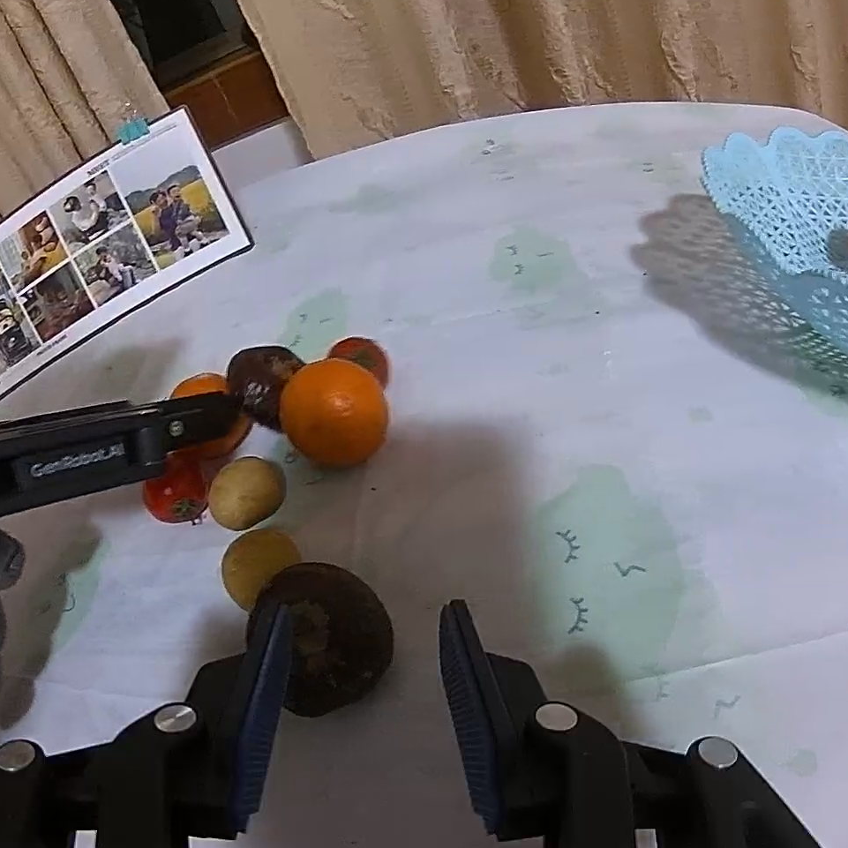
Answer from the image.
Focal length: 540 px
The red tomato at <177, 498> should sit in the middle of the final image. Trimming is not allowed, only adding canvas: which side, right or left? -> left
With pixel columns counted from the left edge, is the centre column minus the red tomato at <177, 498>'s column positive or negative? -> positive
